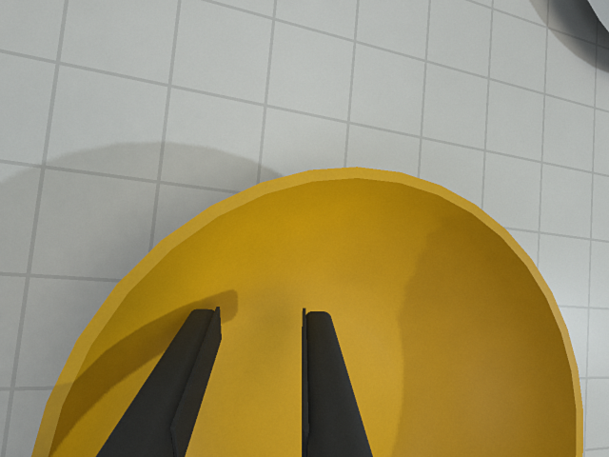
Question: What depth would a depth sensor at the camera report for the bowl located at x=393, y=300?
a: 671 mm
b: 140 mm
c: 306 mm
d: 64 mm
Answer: b: 140 mm

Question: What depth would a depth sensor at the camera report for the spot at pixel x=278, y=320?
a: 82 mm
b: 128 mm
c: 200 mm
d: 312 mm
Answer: b: 128 mm

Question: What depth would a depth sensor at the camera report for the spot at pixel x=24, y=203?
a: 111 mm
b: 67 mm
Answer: a: 111 mm

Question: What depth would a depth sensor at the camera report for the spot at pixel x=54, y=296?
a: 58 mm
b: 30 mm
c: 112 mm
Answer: c: 112 mm

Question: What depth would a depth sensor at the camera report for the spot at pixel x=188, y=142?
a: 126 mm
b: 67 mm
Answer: a: 126 mm

